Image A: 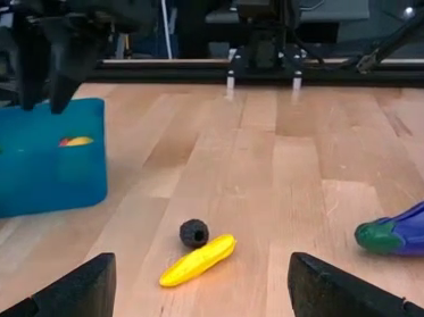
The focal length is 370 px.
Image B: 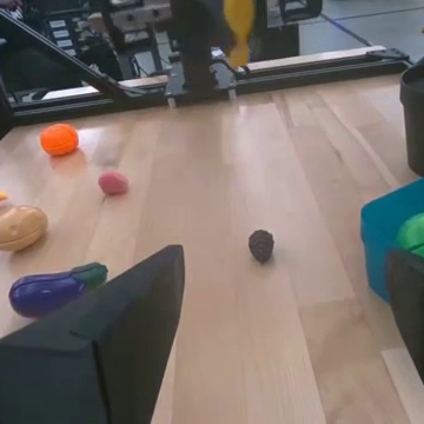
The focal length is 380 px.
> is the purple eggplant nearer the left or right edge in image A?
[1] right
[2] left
1
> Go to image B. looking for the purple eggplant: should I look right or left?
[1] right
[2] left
2
